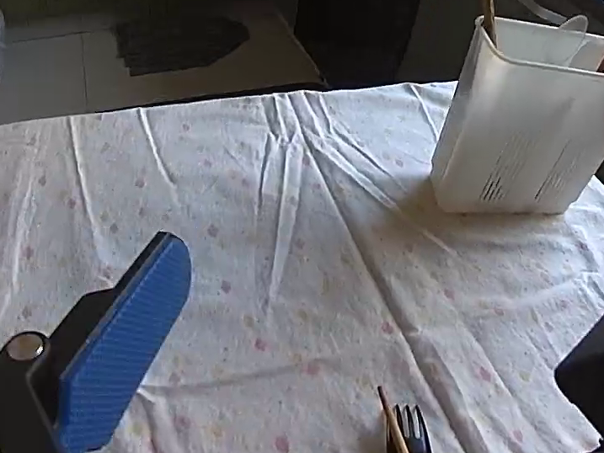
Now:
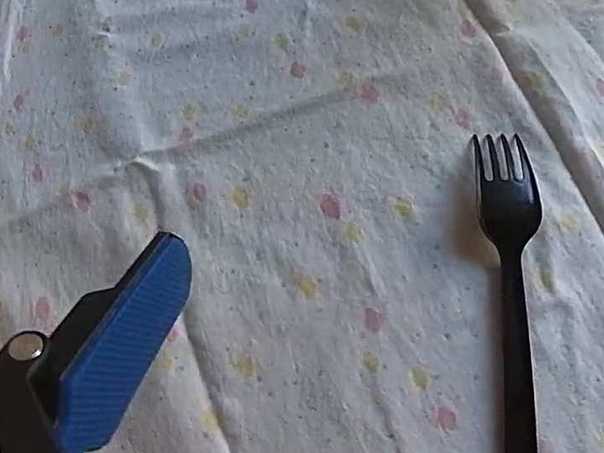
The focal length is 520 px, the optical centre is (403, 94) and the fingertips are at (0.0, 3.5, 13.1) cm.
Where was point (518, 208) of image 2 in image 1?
out of view
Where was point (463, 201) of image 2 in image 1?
[376, 449]
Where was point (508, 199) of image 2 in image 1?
[408, 450]
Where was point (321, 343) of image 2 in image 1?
out of view
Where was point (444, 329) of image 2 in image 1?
out of view
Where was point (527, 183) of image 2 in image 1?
[423, 440]
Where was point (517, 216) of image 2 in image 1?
out of view
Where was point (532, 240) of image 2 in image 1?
out of view
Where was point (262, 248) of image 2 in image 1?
out of view
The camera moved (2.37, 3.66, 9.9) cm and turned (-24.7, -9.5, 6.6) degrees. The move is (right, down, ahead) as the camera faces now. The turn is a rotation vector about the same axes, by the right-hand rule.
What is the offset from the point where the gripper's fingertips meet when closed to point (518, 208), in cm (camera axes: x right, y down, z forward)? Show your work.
Same point in image 1: out of view, so can't triangulate
Depth: about 20.0 cm
Right of the camera: about 4.6 cm
Down from the camera: about 4.5 cm
From the fingertips = (right, down, depth) - fingertips = (4.6, 4.5, 20.0) - (0.0, 3.5, 13.1) = (4.6, 1.0, 6.9) cm
Between the fingers? no
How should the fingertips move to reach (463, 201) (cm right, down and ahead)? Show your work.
Same point in image 1: (376, 449)
Lens distortion: large, but it has little effect on this depth
With the camera's turn undone = (376, 449) rotated by (24.7, 9.5, -6.6) degrees = (484, 180)
Shift in x = 484 - 463 = 21 px
Pixels from centre = 484 - 403 = 81 px
Depth = (focal length * move right - pixels from centre * move ahead) / shift = (520 * 2.37 - 81 * 9.9) / 21 = (1232.4 - 801.9) / 21 = 430.5 / 21 = 20.5 cm
Right of the camera = (x - centre x) * depth / focal length = (463 - 403) * 20.5 / 520 = 2.4 cm
Down from the camera = (y - centre y) * depth / focal length = (201 - 94) * 20.5 / 520 = 4.2 cm
From the fingertips = (right, down, depth) - fingertips = (2.4, 4.2, 20.5) - (0.0, 3.5, 13.1) = (2.4, 0.7, 7.4) cm
Between the fingers? no
